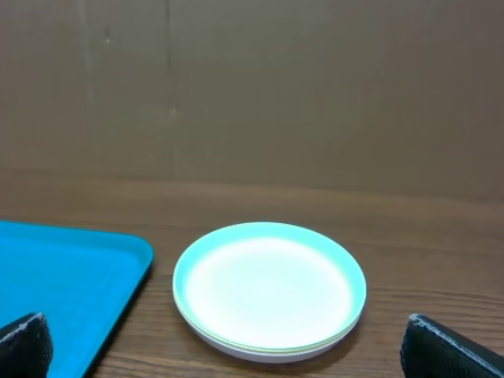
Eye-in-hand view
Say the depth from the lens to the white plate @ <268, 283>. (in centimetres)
38.5 centimetres
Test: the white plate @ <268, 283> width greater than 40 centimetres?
no
